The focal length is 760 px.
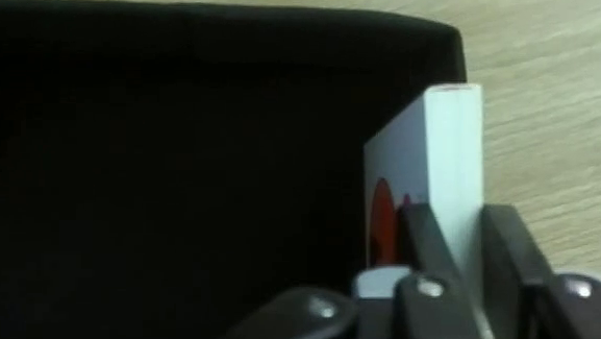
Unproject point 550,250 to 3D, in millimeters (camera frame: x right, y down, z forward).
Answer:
(96, 31, 289)

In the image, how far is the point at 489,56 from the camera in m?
0.292

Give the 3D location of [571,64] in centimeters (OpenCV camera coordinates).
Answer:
(10.5, -4.1, 29.3)

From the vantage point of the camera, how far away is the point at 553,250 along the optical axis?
289mm

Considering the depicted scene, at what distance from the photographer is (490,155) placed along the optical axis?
0.290 meters

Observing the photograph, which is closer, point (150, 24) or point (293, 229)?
point (150, 24)

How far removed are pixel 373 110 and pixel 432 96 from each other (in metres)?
0.116

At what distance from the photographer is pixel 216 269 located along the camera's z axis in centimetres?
28.1

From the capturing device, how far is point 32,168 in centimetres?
27.9

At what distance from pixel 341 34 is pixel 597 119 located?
122 mm

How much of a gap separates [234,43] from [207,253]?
81 millimetres

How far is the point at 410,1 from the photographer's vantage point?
29.2 cm

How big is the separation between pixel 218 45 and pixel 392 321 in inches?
5.69

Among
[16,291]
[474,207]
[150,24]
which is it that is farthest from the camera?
[16,291]

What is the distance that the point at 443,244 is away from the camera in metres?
0.147

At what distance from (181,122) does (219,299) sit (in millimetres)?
66

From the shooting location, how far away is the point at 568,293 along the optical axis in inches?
4.94

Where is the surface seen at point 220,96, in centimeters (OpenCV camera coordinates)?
(-3.0, -2.7, 28.4)

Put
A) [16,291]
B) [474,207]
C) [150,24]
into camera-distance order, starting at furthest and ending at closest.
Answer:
1. [16,291]
2. [150,24]
3. [474,207]

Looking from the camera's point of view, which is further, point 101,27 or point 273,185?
point 273,185

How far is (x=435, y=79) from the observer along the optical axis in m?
0.238

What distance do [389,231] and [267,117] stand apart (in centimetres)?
10.0

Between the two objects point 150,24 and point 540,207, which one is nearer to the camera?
point 150,24
